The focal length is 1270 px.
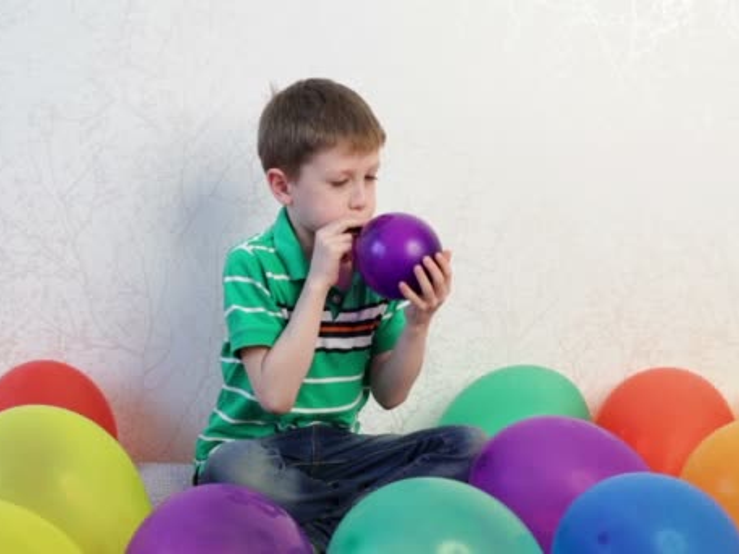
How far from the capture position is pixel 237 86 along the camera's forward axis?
6.74 feet

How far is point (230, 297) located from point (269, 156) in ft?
0.69

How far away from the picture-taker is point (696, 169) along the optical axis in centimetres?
213

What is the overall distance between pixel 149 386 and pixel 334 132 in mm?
641

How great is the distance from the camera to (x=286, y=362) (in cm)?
168

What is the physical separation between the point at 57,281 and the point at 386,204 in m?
0.56

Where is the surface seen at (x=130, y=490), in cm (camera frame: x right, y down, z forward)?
(-30, 27, 161)

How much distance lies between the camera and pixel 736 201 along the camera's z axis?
7.05 ft

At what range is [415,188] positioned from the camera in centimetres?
209

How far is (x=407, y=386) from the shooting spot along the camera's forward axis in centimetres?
185

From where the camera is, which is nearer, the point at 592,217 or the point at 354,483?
the point at 354,483

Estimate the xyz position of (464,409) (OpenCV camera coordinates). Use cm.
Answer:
(15, 21, 204)

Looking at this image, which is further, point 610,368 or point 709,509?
point 610,368

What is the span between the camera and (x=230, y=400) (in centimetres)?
182

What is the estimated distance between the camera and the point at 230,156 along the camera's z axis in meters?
2.07

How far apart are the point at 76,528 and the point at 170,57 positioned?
2.78 ft

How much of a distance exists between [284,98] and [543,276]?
1.95 feet

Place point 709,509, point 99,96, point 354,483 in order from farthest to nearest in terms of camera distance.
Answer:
point 99,96 > point 354,483 > point 709,509

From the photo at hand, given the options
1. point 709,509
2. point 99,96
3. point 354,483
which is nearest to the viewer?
point 709,509

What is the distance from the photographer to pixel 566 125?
2099 mm

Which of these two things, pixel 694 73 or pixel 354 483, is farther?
pixel 694 73

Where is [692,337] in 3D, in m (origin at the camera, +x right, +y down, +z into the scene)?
(0.55, 0.10, 2.18)

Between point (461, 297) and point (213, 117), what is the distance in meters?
0.51
